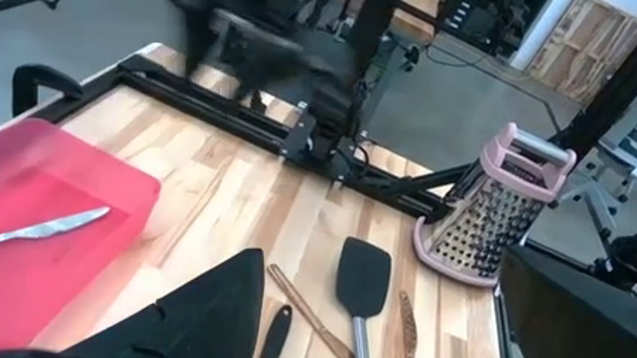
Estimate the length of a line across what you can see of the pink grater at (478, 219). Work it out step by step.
Real span ≈ 25.1 cm
Opposite edges: (443, 272), (535, 137)
Span in the image = √((535 - 443)² + (272 - 137)²) = 163 px
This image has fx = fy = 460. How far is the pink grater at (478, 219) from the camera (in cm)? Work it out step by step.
Distance from the camera = focal length × real span / span in the image = 460 × 25.1 / 163 = 70.8 cm
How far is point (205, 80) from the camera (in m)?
0.909
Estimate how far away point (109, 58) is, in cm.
241.7
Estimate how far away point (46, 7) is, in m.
2.543
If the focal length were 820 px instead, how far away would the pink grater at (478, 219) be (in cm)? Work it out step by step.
Distance from the camera = focal length × real span / span in the image = 820 × 25.1 / 163 = 126.3 cm
